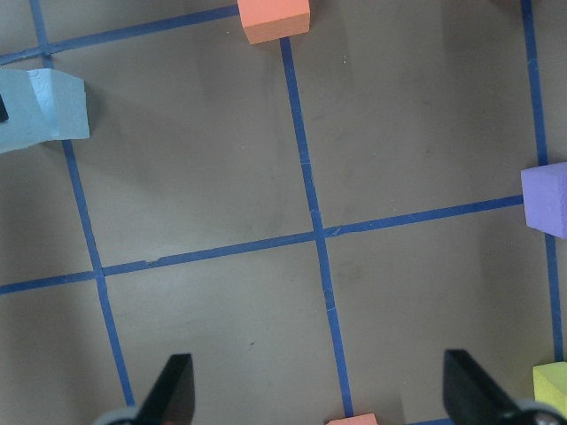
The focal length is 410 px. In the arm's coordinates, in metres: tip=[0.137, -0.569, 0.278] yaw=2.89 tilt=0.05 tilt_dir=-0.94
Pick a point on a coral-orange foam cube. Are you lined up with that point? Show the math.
Coral-orange foam cube: pixel (268, 19)
Spot straight below the gripper: (307, 245)
Error right in the image ≈ -0.028 m
Error up in the image ≈ 0.206 m
Image right, in the arm's axes = (cos(yaw), sin(yaw)) = (cos(2.89), sin(2.89)) = (-0.969, 0.249)
Image up, in the arm's axes = (-sin(yaw), cos(yaw)) = (-0.249, -0.969)
Move = error right × image right + error up × image up = -0.028 × (-0.969, 0.249) + 0.206 × (-0.249, -0.969) = (-0.024, -0.207) m
New position = tip + move = (0.137, -0.569) + (-0.024, -0.207) = (0.113, -0.776) m
Distance to move = √((-0.024)² + (-0.207)²) = 0.208 m
Lined up (within 0.02 m)? 0.208 ≥ 0.02, so no
